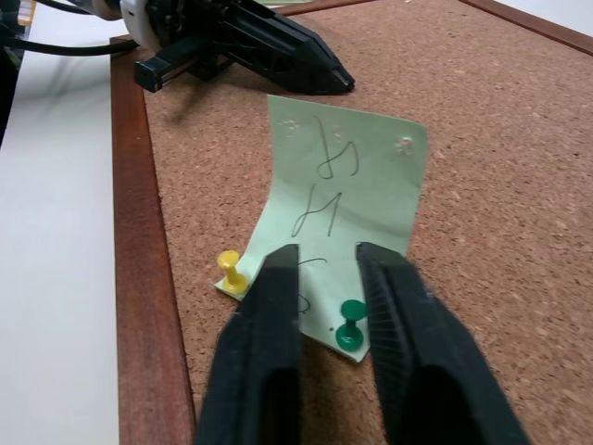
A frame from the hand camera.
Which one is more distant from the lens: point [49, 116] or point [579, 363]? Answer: point [49, 116]
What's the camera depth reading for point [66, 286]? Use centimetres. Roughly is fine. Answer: 13
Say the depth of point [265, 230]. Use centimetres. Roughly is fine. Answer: 13
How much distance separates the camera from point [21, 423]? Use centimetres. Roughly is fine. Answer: 10
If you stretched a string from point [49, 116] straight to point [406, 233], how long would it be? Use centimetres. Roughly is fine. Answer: 22
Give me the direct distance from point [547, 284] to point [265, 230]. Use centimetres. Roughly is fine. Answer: 9
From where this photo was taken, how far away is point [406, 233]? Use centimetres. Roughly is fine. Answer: 11
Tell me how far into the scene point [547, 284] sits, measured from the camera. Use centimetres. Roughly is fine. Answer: 11
